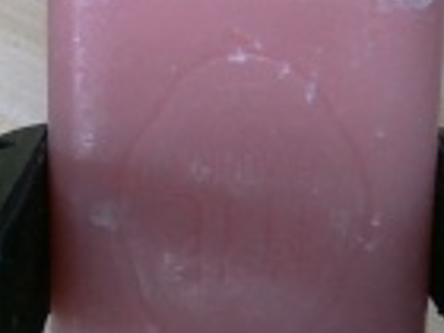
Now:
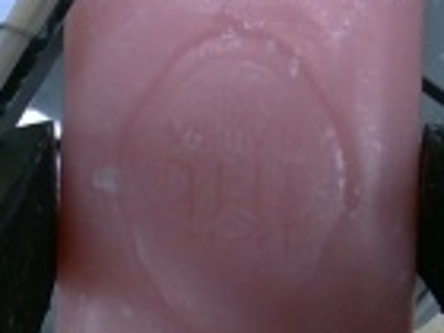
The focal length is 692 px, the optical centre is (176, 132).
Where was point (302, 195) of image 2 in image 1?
moved
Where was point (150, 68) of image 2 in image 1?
moved
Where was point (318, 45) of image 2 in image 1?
moved
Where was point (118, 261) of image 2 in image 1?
moved
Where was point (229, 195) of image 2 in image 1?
moved
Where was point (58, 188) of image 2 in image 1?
moved
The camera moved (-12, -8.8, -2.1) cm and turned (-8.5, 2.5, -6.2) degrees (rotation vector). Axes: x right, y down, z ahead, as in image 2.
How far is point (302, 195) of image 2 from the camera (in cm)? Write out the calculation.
In image 1: it moved, so can't triangulate
Depth ~ 9.0 cm
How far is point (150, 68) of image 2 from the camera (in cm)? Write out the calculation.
In image 1: it moved, so can't triangulate
Depth ~ 9.1 cm
